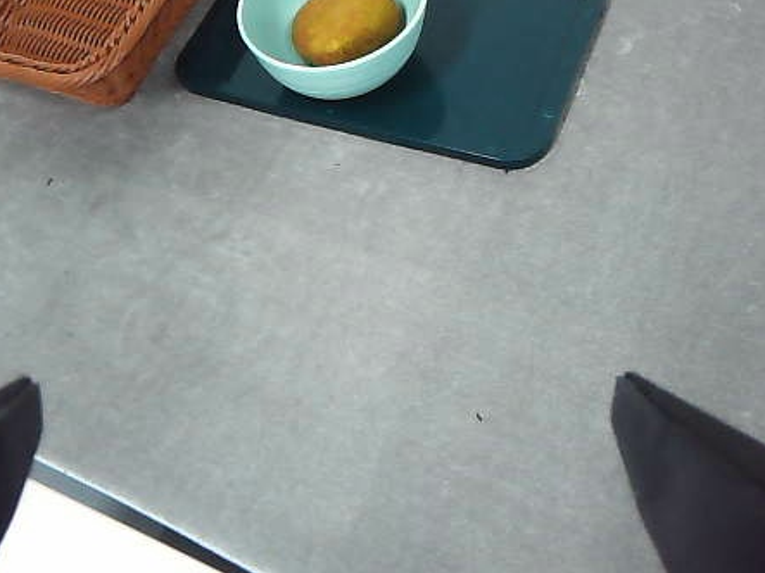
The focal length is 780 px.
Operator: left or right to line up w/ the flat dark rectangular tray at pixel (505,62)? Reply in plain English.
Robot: Measured against the claw, the flat dark rectangular tray lies right.
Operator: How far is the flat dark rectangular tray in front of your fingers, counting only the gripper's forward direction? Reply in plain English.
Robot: In the gripper's forward direction, the gap from the tips to the flat dark rectangular tray measures 39.7 cm.
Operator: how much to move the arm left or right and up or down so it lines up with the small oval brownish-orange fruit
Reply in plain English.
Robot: In its own frame, the gripper should go toward the small oval brownish-orange fruit by 1.3 cm right and 0.9 cm up.
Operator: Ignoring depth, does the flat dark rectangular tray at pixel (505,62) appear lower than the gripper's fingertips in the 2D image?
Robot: No.
